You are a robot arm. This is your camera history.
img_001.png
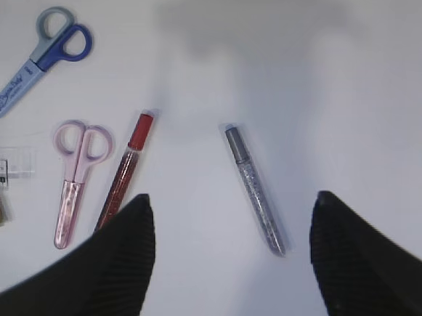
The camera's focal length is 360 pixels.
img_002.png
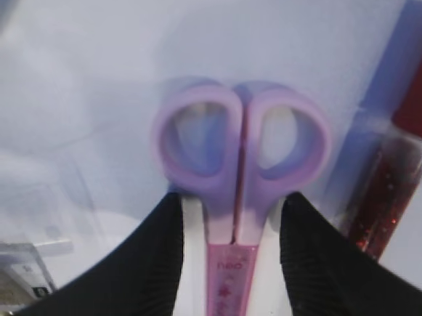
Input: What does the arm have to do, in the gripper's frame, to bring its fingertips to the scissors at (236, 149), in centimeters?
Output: right: 0.2, then up: 2.4, then back: 0.7
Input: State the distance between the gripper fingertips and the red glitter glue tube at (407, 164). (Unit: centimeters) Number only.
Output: 5.6
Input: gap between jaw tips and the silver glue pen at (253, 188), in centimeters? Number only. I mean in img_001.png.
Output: 21.0
